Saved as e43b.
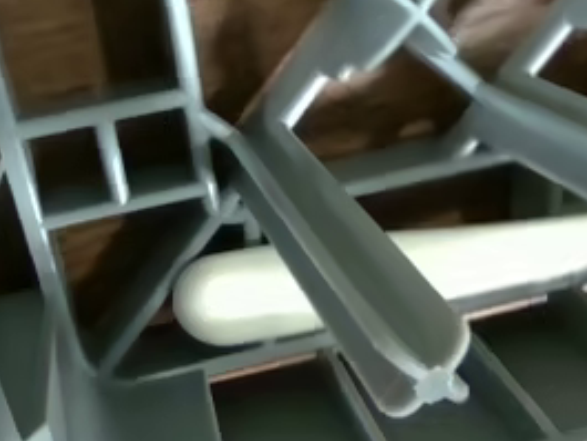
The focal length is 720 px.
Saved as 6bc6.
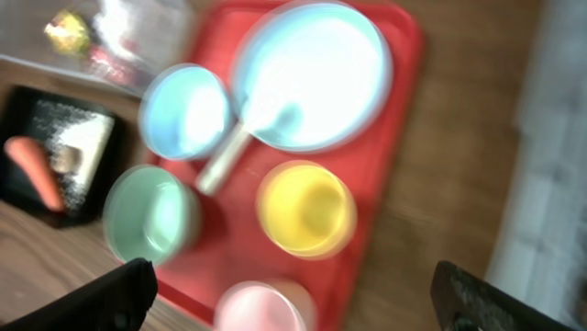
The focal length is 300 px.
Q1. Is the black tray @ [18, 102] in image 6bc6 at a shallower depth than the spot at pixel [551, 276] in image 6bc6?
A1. No

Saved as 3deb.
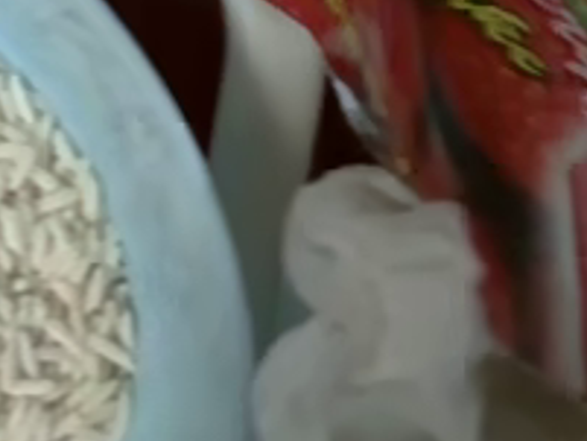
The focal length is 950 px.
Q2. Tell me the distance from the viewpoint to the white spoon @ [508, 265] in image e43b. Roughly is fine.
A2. In camera coordinates, the white spoon @ [508, 265] in image e43b has a depth of 165 millimetres.

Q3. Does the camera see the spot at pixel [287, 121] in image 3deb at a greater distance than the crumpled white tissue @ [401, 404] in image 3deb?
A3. Yes

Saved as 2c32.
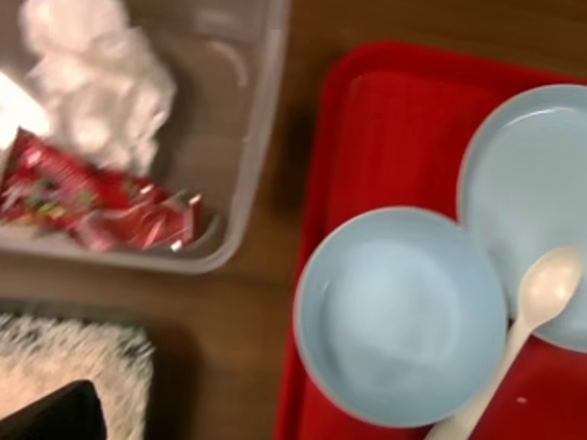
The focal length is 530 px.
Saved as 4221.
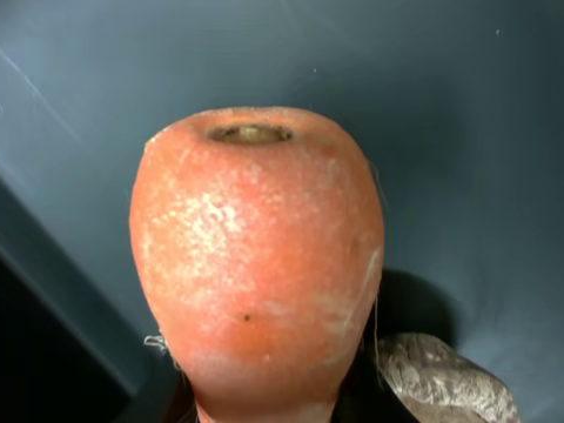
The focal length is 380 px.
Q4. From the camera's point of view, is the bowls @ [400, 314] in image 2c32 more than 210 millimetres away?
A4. Yes

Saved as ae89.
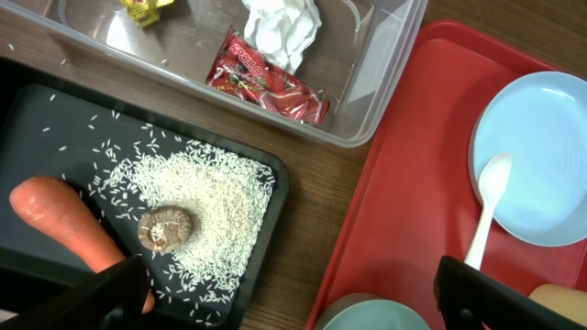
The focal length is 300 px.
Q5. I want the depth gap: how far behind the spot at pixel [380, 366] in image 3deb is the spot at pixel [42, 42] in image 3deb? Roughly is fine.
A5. Seen from the camera, the spot at pixel [42, 42] in image 3deb lies further off than the spot at pixel [380, 366] in image 3deb by about 32 millimetres.

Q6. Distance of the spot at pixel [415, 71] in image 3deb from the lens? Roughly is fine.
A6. The estimated depth of the spot at pixel [415, 71] in image 3deb from the camera is 81 millimetres.

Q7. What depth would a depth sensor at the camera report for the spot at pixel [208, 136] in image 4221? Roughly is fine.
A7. From the lens, the spot at pixel [208, 136] in image 4221 is about 70 millimetres away.

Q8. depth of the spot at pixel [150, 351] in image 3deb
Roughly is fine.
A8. Seen from the camera, the spot at pixel [150, 351] in image 3deb lies at a depth of 125 millimetres.

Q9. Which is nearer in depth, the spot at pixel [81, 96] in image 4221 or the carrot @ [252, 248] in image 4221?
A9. Between the spot at pixel [81, 96] in image 4221 and the carrot @ [252, 248] in image 4221, the one that comes first in depth is the carrot @ [252, 248] in image 4221.

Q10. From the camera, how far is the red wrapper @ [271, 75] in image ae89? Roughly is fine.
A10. The distance between the lens and the red wrapper @ [271, 75] in image ae89 is 265 millimetres.

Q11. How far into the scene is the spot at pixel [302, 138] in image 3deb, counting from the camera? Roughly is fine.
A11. Seen from the camera, the spot at pixel [302, 138] in image 3deb lies at a depth of 108 millimetres.

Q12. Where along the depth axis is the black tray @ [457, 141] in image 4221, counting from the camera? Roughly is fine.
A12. In camera coordinates, the black tray @ [457, 141] in image 4221 has a depth of 100 millimetres.

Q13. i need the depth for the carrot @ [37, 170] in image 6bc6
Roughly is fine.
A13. Measured from the camera, the carrot @ [37, 170] in image 6bc6 is 472 millimetres away.

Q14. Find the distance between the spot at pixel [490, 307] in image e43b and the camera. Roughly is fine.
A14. The camera sees the spot at pixel [490, 307] in image e43b at a depth of 175 millimetres.

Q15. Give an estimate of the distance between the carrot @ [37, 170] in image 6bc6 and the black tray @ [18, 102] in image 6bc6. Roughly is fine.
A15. The Euclidean distance from the carrot @ [37, 170] in image 6bc6 to the black tray @ [18, 102] in image 6bc6 measures 154 millimetres.

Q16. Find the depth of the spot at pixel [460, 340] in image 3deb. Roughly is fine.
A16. Looking through the camera, the spot at pixel [460, 340] in image 3deb is about 85 millimetres away.

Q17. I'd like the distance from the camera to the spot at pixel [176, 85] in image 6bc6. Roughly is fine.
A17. Along the camera's viewing axis, the spot at pixel [176, 85] in image 6bc6 is 384 millimetres out.

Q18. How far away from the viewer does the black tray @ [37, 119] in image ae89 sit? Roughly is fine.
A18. From where the picture was taken, the black tray @ [37, 119] in image ae89 is about 268 millimetres away.

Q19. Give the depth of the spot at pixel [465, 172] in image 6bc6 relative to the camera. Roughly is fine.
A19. The scene depth at the spot at pixel [465, 172] in image 6bc6 is 292 millimetres.

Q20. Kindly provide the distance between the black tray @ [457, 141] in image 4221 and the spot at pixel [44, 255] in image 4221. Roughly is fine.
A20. The 3D distance between the black tray @ [457, 141] in image 4221 and the spot at pixel [44, 255] in image 4221 comes to 120 millimetres.

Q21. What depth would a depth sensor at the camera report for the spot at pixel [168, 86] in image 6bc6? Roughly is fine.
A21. Measured from the camera, the spot at pixel [168, 86] in image 6bc6 is 380 millimetres away.

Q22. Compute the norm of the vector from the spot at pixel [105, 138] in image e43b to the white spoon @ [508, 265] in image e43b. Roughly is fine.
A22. The distance of the spot at pixel [105, 138] in image e43b from the white spoon @ [508, 265] in image e43b is about 92 millimetres.

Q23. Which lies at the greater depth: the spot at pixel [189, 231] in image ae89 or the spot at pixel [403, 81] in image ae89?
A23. Between the spot at pixel [189, 231] in image ae89 and the spot at pixel [403, 81] in image ae89, the more distant from the lens is the spot at pixel [403, 81] in image ae89.

